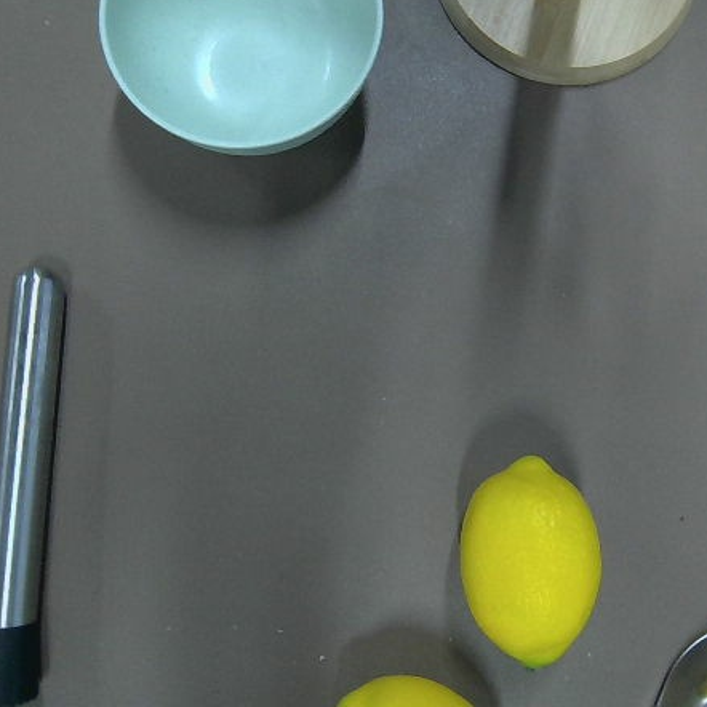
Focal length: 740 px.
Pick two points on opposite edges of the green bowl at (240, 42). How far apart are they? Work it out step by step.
Real size ≈ 12.8 cm
Opposite edges: (103, 46), (378, 46)
Size in pixels = 378 − 103 = 275 px
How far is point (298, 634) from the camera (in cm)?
36.8
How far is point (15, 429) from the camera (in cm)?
35.6
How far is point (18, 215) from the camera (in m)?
0.39
